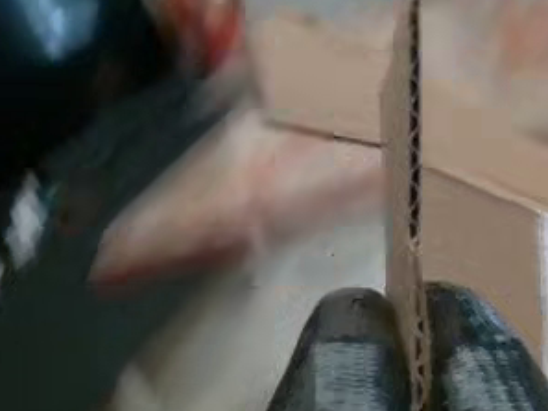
[request] Tell me whether the surface at 539,258 is closer to the camera than the surface at 452,303. (Y/N)
[reply] N
[request] Tell me whether the surface at 416,176 is closer to the camera than the surface at 478,214. (Y/N)
[reply] Y
[request] Tell me whether the surface at 528,262 is closer to the camera than the surface at 327,328. (Y/N)
[reply] N
[request] Estimate depth: the surface at 500,332. [inches] Round it.
[reply] ~3 inches
[request] Measure the straight-line distance from the surface at 478,214 to the surface at 416,176. [inches] Round it.
[reply] ~2 inches
[request] In three-dimensional space, how far apart are the surface at 539,258 and the surface at 327,328 in inches? Round it.
[reply] ~3 inches
